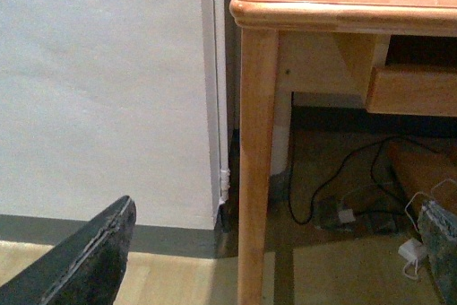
What is the Euclidean distance from the gripper fingertips to the desk leg (metres)?

Roughly 0.282 m

